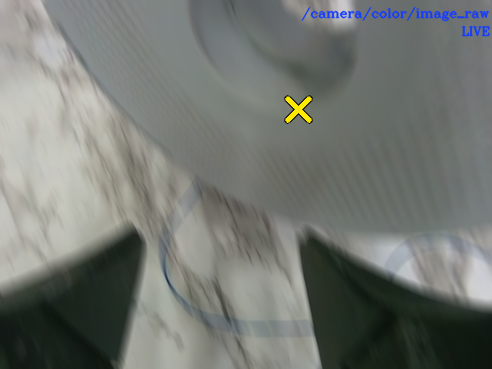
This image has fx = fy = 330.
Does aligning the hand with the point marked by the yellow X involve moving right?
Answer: yes
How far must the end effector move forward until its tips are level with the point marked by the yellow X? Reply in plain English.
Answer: Counting only the direction the gripper points, the point marked by the yellow X is ahead of the jaw tips by 1 cm.
